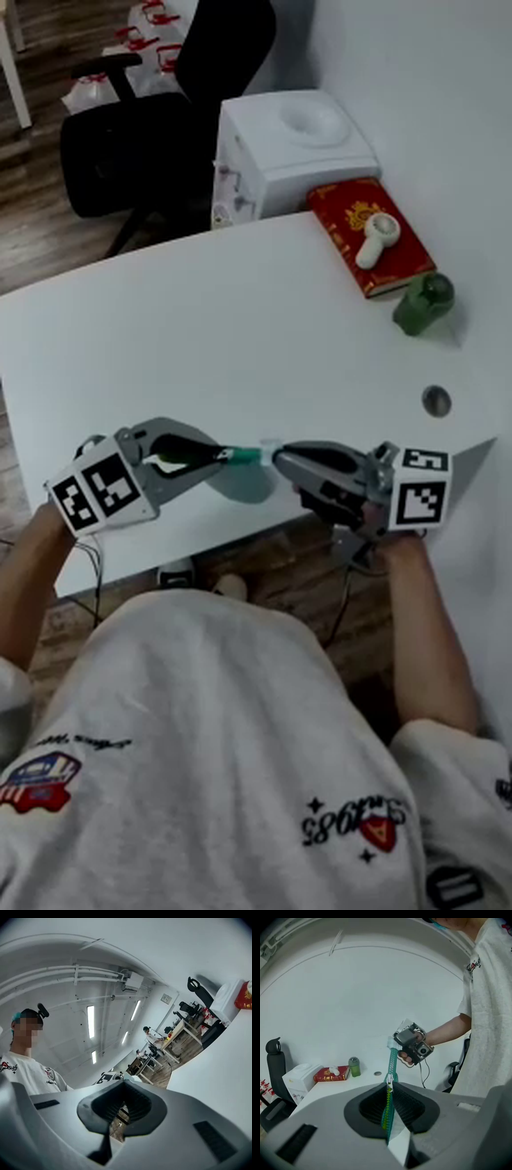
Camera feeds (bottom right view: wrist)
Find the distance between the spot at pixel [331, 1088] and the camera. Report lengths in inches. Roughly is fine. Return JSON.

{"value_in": 16}

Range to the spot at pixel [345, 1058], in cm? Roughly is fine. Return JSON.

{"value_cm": 65}

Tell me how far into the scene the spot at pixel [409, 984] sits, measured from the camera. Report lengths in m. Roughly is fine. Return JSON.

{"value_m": 0.64}

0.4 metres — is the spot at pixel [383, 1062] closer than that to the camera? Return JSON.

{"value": false}

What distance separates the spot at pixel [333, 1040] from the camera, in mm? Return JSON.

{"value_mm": 605}

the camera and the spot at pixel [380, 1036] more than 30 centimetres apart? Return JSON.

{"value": true}

